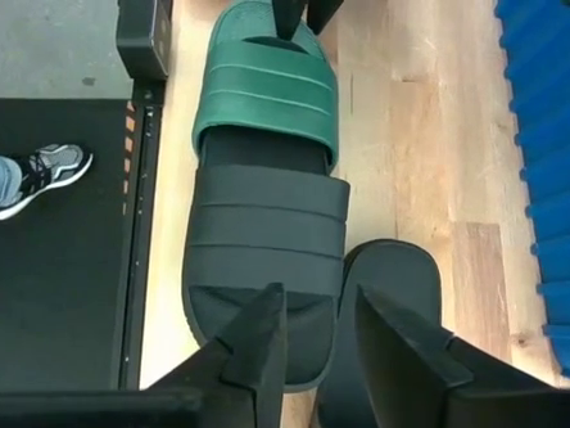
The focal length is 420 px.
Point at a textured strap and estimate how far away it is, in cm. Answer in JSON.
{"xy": [268, 90], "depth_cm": 27.2}
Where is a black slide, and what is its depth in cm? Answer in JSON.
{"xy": [390, 265], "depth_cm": 28.7}
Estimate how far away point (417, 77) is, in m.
0.361
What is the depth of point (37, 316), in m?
1.014
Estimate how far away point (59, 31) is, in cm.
119.6
